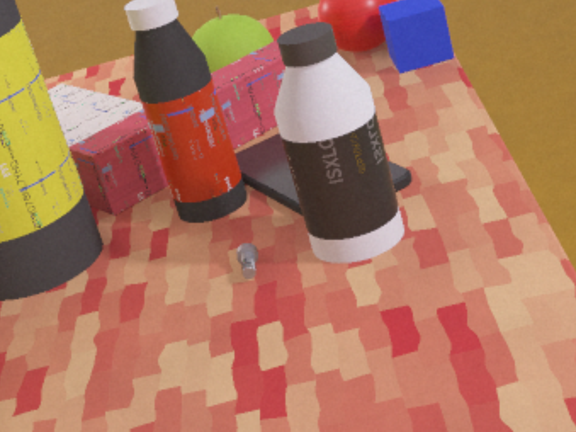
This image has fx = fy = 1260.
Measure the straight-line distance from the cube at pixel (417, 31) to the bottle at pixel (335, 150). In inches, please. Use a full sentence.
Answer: Measured point to point, the cube at pixel (417, 31) and the bottle at pixel (335, 150) are 11.3 inches apart.
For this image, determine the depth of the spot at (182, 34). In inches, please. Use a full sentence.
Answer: The z-distance from the camera to the spot at (182, 34) is 30.1 inches.
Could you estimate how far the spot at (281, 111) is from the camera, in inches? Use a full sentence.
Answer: The z-distance from the camera to the spot at (281, 111) is 26.8 inches.
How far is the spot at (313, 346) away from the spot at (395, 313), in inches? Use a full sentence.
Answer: Measured point to point, the spot at (313, 346) and the spot at (395, 313) are 1.8 inches apart.
